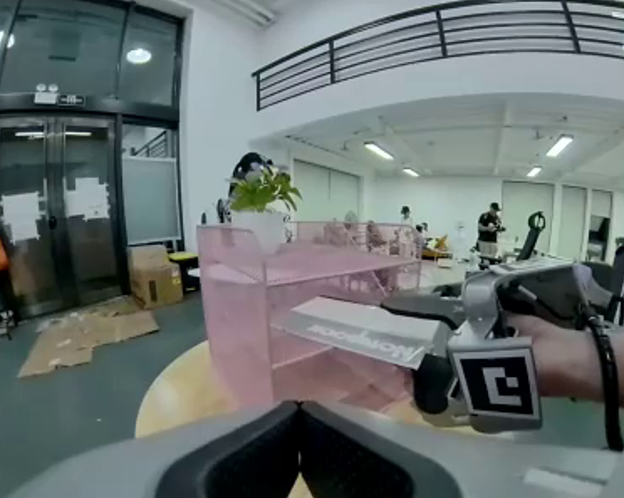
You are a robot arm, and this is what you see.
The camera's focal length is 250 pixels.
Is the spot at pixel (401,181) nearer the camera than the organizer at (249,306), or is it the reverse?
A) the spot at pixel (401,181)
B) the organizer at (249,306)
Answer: B)
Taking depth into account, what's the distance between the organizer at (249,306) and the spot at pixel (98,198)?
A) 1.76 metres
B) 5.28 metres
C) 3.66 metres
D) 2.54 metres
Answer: C)
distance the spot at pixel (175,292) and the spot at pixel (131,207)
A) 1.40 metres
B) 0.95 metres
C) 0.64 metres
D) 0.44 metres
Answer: A)
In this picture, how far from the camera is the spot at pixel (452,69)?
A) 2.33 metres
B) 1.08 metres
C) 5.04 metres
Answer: A)
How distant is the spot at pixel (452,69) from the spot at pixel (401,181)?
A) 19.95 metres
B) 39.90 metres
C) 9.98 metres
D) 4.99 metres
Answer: D)
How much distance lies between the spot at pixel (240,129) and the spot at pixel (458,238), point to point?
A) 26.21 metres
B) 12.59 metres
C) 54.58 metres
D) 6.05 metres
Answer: D)
